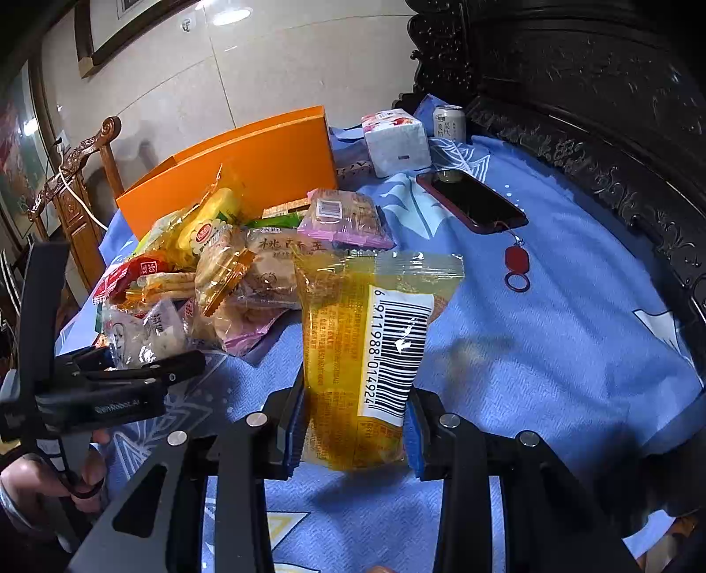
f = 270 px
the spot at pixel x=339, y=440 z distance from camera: 0.099 m
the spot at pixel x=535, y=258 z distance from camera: 0.215 m
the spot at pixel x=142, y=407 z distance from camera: 0.106 m
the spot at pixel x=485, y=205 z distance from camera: 0.278 m
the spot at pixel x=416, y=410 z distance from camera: 0.083 m
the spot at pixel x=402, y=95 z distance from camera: 0.440 m
